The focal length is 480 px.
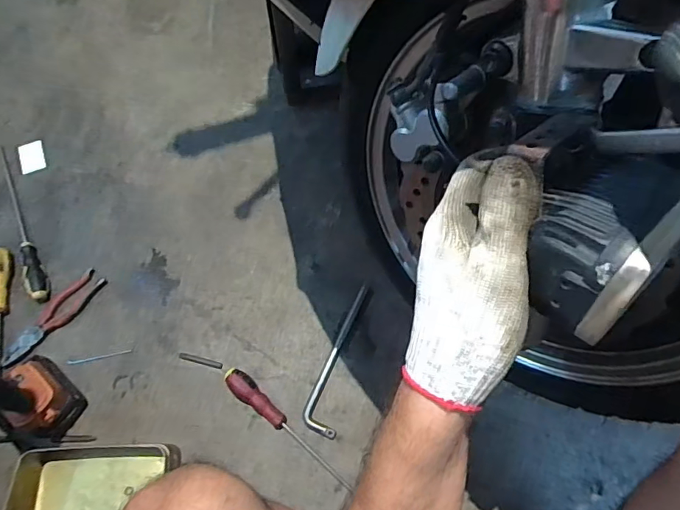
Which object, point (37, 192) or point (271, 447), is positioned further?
point (37, 192)

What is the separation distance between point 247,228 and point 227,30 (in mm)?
451

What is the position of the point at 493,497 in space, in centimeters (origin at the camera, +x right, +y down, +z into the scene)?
(23.1, 36.3, 72.5)

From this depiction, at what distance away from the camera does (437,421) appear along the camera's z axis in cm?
25.6

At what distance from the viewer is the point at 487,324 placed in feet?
0.777

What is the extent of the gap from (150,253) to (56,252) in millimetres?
163

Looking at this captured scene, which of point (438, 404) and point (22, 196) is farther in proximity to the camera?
point (22, 196)

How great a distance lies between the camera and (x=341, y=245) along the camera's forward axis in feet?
2.811

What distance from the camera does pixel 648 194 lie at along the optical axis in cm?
22.8

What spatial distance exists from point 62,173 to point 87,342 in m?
0.346

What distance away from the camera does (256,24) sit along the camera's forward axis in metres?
1.018

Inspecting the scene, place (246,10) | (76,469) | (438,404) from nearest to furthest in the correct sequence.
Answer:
(438,404)
(76,469)
(246,10)

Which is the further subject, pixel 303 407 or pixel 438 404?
pixel 303 407

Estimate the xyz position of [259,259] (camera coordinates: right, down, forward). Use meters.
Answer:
(-0.145, 0.008, 0.877)

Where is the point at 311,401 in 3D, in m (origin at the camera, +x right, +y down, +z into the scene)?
(-0.046, 0.234, 0.774)

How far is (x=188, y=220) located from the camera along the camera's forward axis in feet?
2.927

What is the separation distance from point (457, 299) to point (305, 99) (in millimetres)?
827

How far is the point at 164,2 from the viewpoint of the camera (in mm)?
1118

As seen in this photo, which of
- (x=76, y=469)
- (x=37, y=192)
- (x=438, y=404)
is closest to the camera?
(x=438, y=404)

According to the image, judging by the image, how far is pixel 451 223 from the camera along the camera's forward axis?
0.261 metres

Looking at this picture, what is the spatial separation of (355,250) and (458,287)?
602 millimetres

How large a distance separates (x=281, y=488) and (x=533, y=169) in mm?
655

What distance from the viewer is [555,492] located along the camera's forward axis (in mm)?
722
